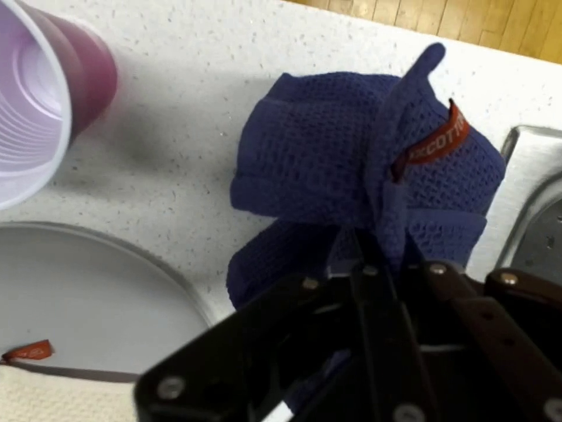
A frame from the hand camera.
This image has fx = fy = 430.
The point at column 267, row 172 sits 16.5 cm from the camera.
Between the cup at column 12, row 105 and the point at column 346, row 259, the one closer to the camera is the point at column 346, row 259.
Measured in 3D, the distance from the cup at column 12, row 105 to the point at column 19, row 159 is 5.9 cm.
The distance from the camera to the point at column 115, row 28 is 26.1 cm.
The distance between the lens and the point at column 473, row 62 is 27.7 cm.
Of the point at column 71, row 59 and the point at column 180, row 176, nearest the camera position is the point at column 71, row 59.
